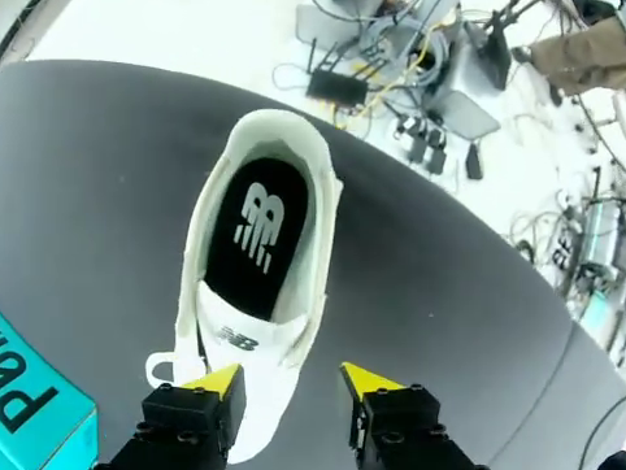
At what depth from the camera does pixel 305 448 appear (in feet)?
0.784

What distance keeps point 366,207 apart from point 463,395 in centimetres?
25.5

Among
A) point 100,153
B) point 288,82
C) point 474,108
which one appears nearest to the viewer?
point 100,153

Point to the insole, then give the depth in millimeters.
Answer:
(259, 222), 187 millimeters

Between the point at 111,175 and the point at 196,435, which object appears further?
the point at 111,175

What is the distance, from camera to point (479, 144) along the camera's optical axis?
41.23 inches

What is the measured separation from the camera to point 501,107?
70.8 centimetres

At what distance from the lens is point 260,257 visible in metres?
0.190

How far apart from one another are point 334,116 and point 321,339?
816mm

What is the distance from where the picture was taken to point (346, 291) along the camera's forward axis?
23.6cm

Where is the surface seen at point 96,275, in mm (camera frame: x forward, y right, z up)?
(214, -220, -36)

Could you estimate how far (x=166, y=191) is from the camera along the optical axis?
22.0cm

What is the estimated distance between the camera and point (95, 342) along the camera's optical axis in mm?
215

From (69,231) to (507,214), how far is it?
58.00 inches

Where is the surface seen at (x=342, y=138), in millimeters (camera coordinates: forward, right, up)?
(233, 27, 86)

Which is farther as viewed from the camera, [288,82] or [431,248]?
[288,82]

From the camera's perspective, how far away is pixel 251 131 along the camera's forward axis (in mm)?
137

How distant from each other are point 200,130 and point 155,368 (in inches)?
9.37
